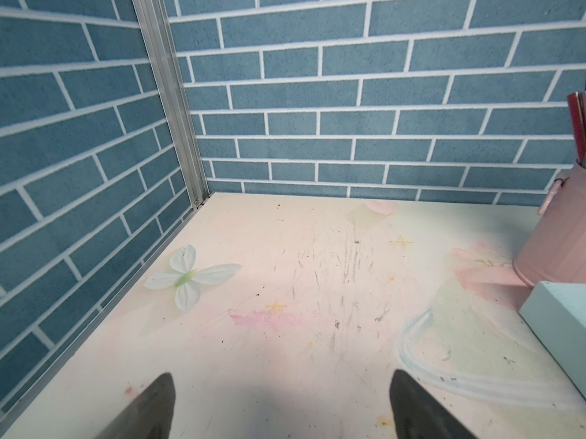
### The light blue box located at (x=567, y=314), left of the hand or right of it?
Right.

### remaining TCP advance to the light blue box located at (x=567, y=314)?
3.3 inches.

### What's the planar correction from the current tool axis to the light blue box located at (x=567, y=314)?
Right: 9.0 inches, then down: 1.9 inches.

